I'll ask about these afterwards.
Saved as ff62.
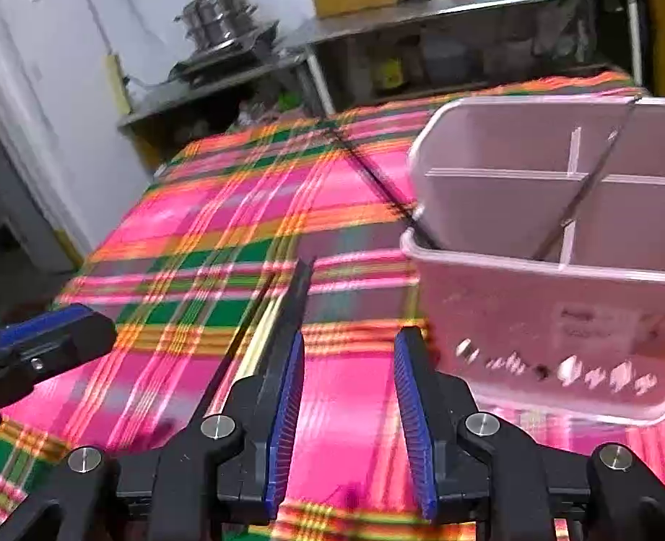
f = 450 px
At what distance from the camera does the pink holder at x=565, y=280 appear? 0.156 metres
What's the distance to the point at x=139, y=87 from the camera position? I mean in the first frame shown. 1.481 metres
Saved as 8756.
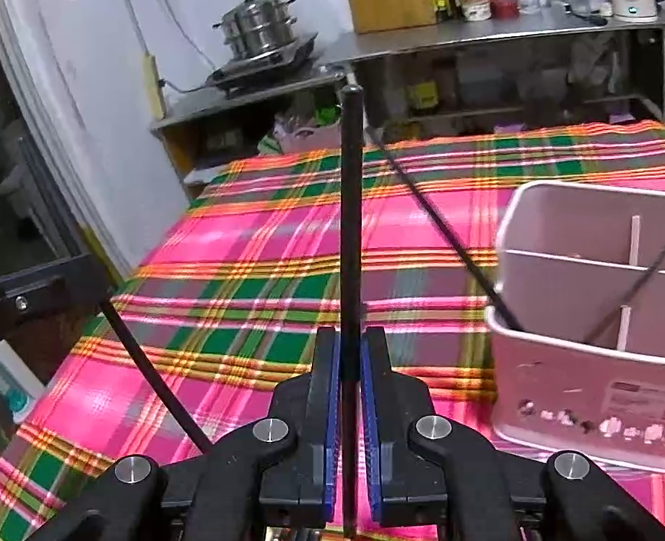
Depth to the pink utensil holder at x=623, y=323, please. 0.194 metres
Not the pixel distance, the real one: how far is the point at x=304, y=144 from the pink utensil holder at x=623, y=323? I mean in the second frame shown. 1.289 metres
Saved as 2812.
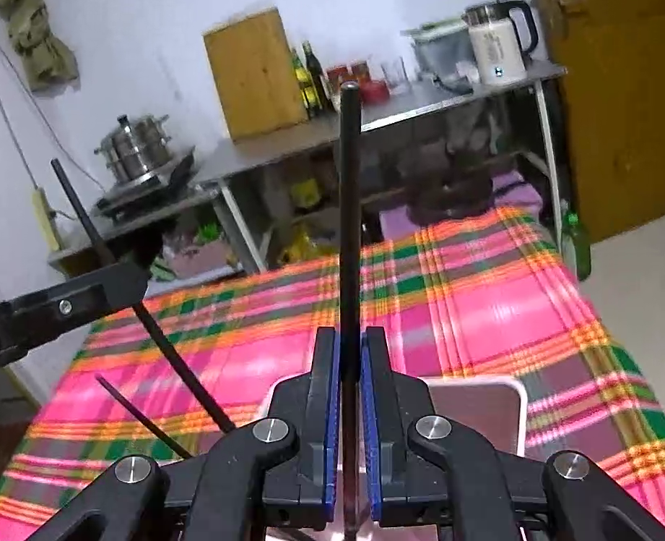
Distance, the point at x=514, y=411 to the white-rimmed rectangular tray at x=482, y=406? 0.019 metres
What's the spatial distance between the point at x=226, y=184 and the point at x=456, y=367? 1.060 metres
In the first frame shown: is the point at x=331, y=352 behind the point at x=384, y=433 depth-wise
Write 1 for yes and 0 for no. 1
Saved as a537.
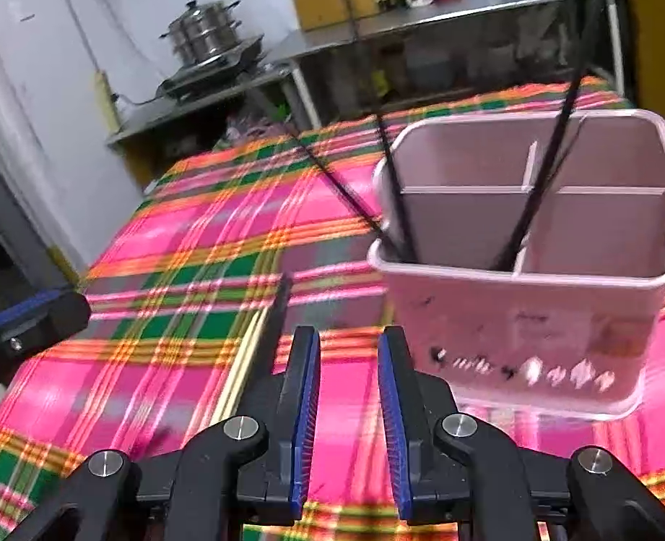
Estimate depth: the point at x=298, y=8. 1.462 metres
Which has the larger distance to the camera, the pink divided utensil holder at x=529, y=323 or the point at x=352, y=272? The point at x=352, y=272
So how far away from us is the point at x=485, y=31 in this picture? 1.365 metres
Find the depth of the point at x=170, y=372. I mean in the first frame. 0.342 metres
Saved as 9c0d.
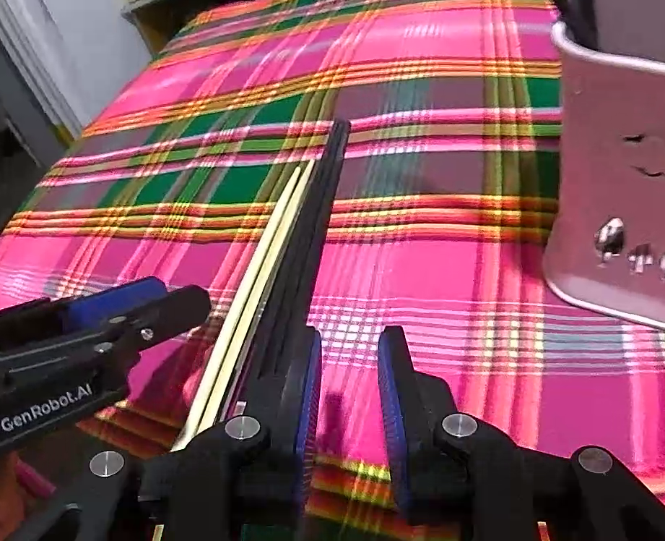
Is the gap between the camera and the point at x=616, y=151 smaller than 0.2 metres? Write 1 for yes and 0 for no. 1
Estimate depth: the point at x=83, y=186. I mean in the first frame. 1.295 metres
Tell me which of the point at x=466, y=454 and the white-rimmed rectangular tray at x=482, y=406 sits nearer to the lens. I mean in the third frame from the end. The point at x=466, y=454
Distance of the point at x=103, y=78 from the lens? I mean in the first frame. 1.299 metres
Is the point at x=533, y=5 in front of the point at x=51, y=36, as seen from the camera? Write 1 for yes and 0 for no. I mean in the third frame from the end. 1
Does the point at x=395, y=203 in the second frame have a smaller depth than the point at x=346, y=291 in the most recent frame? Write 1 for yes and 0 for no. 0
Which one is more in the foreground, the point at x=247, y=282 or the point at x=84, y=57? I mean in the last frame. The point at x=247, y=282
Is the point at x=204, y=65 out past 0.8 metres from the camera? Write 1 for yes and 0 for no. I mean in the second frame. 1
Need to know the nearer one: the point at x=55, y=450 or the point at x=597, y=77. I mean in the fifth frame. The point at x=597, y=77
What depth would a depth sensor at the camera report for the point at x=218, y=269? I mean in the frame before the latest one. 0.459 metres
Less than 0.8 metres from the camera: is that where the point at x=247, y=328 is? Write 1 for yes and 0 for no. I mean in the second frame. 1
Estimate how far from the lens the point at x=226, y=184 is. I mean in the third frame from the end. 1.306 metres
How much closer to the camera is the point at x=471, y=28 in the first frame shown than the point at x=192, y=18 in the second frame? 0.267 metres
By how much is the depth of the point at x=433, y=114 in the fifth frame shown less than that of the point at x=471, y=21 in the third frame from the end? 0.821 metres
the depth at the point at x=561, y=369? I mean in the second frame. 0.202 metres
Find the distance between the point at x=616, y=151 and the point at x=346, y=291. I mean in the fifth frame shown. 0.131 metres
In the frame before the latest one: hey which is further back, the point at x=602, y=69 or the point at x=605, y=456 The point at x=602, y=69
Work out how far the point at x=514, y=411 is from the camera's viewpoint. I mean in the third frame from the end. 0.206 metres
